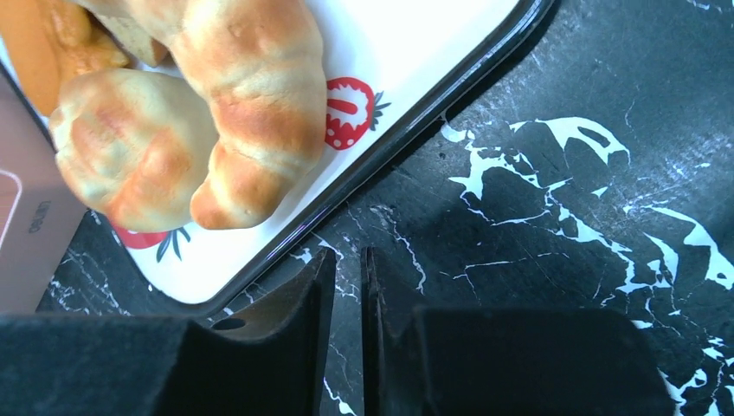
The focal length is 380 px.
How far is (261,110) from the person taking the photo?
5.01 inches

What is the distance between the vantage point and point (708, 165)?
0.115 metres

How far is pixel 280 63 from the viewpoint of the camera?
0.405ft

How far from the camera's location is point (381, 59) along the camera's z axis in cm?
14.7

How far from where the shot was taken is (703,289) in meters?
0.122

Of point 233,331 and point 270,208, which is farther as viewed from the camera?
point 270,208

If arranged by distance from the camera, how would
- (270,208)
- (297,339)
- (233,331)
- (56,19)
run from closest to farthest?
(233,331)
(297,339)
(270,208)
(56,19)

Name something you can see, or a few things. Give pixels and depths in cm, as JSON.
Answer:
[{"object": "white strawberry-print tray", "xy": [415, 42], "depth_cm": 14.1}, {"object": "croissant", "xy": [251, 104], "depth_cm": 12.6}, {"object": "round roll", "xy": [130, 147], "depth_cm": 15.7}]

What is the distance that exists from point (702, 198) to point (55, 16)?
28.0 centimetres

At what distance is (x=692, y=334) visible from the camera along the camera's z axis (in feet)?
0.411

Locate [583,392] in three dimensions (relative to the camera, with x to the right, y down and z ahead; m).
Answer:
(0.018, 0.015, 0.030)

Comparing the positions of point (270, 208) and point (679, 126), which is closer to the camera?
point (679, 126)

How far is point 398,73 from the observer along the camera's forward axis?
146mm

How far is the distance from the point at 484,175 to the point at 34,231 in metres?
0.277

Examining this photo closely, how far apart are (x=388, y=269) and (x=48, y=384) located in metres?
0.090

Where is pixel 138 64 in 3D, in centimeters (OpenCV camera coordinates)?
(-12.2, -7.9, 19.8)

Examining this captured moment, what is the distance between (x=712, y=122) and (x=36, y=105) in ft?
0.992

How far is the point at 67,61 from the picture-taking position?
0.184 m
